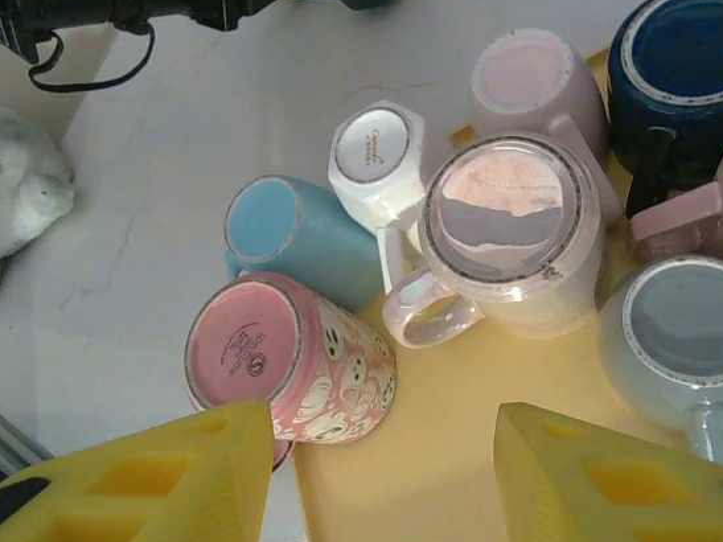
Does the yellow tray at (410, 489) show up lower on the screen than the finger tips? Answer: yes
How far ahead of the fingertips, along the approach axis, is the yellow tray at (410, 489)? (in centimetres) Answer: 15.2
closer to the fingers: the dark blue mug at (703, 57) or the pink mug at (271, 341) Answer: pink mug
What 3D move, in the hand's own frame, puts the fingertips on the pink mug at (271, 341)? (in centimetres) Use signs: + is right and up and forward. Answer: [-5.7, -9.7, +14.8]
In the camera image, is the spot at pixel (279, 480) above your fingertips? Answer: no
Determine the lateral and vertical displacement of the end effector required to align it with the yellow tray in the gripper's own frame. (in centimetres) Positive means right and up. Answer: [+1.8, -21.6]
